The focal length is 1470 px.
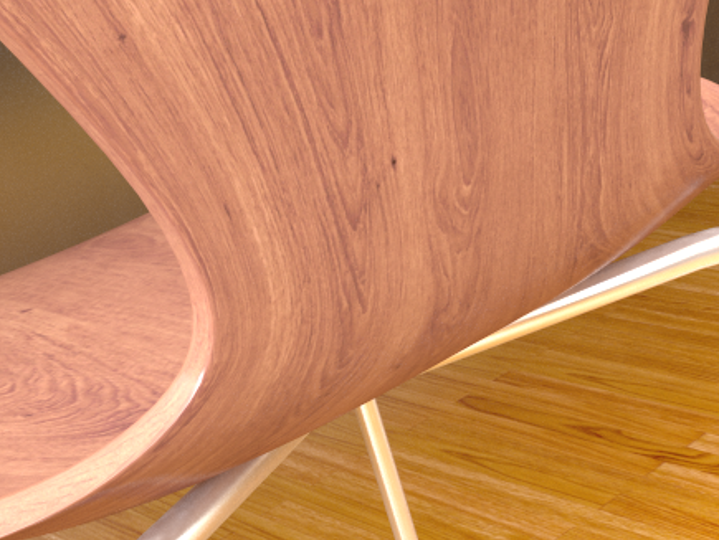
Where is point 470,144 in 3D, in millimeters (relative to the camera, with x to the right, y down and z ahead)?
(28, -31, 364)

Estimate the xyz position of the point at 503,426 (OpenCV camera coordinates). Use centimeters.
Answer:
(12, 13, 122)

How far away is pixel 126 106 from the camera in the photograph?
30 centimetres

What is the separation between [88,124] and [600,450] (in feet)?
2.95

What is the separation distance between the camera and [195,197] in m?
0.31

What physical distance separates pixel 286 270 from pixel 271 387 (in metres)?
0.03

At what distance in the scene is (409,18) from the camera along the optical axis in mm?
338

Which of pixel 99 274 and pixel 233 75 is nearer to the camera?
pixel 233 75

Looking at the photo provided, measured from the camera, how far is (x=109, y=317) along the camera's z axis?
513 mm

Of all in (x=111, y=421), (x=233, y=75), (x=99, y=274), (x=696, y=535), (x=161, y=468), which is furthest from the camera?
(x=696, y=535)

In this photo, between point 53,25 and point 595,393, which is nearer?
point 53,25

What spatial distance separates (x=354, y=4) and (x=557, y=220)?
102 mm

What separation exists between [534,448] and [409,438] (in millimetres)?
118

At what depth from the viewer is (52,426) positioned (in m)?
0.43

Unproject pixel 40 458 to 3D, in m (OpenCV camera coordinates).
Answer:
(-0.08, 0.05, 0.40)

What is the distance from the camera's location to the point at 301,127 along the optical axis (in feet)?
1.08

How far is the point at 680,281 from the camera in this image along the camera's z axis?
4.74 feet

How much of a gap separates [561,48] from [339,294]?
0.09 m

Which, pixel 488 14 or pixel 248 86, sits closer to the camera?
pixel 248 86

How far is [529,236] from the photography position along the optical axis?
1.28 ft

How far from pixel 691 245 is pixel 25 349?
8.8 inches

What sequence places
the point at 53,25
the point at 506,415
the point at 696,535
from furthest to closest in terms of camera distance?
the point at 506,415, the point at 696,535, the point at 53,25

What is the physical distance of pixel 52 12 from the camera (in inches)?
11.1
